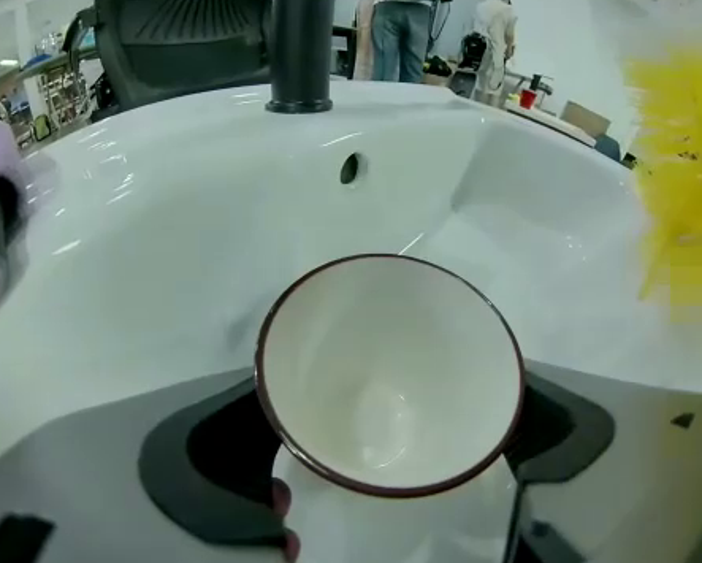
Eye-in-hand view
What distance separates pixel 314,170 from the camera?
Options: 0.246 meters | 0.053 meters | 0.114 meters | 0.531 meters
0.114 meters

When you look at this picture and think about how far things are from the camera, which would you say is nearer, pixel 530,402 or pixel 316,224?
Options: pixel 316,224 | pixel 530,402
pixel 530,402

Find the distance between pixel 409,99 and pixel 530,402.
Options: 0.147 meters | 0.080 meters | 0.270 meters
0.270 meters

